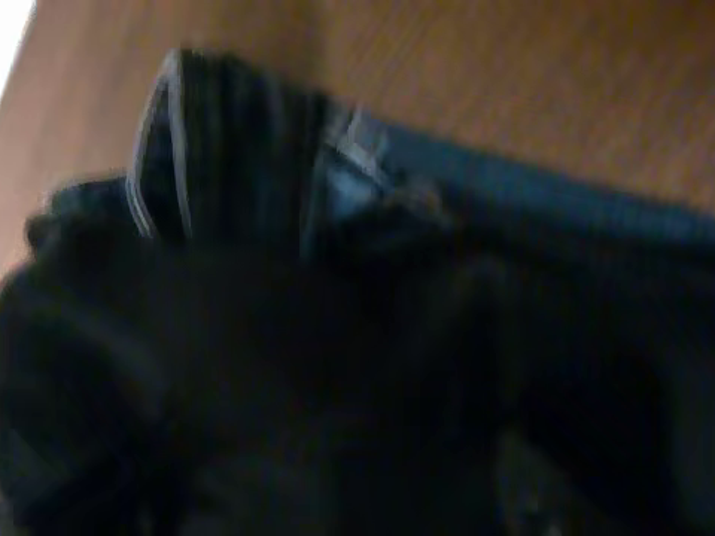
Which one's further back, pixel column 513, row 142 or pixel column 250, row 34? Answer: That's pixel column 250, row 34.
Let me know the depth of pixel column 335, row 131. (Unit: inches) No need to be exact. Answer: The depth is 8 in.
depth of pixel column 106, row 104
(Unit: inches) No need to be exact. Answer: Roughly 11 in.
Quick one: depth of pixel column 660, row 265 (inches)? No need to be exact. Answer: Estimated at 6 in.
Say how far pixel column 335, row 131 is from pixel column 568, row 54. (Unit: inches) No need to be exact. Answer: ~3 in
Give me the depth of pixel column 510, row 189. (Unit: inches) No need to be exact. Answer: It's about 7 in away.
